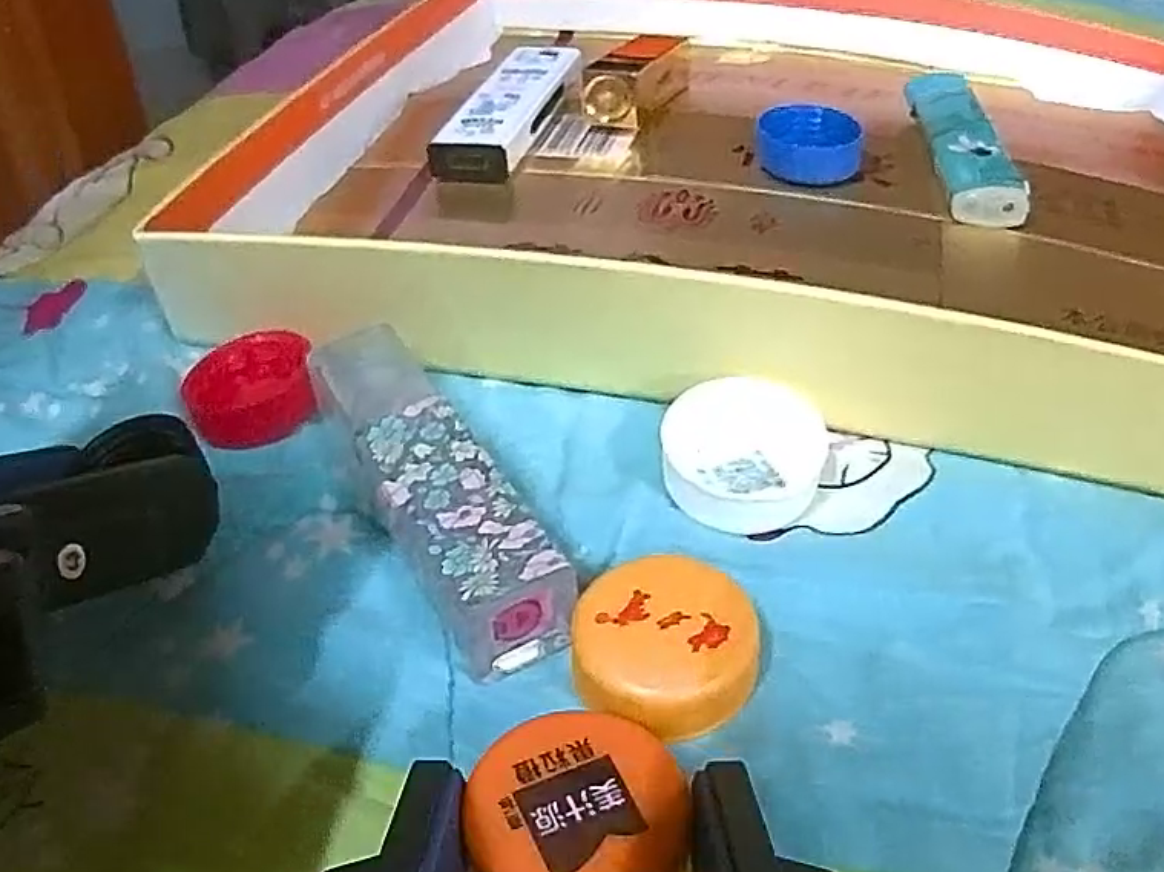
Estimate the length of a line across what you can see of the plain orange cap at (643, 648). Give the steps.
Actual span ≈ 2.9 cm
Edges: (571, 648), (762, 648)
Span in the image = 762 - 571 = 191 px
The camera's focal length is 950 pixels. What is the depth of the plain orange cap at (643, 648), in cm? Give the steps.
Depth = focal length * actual span / span in the image = 950 * 2.9 / 191 = 14.4 cm
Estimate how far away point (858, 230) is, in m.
0.231
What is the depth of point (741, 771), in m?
0.115
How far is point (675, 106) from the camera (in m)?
0.285
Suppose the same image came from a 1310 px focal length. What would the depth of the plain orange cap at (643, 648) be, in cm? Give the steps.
Depth = focal length * actual span / span in the image = 1310 * 2.9 / 191 = 19.9 cm
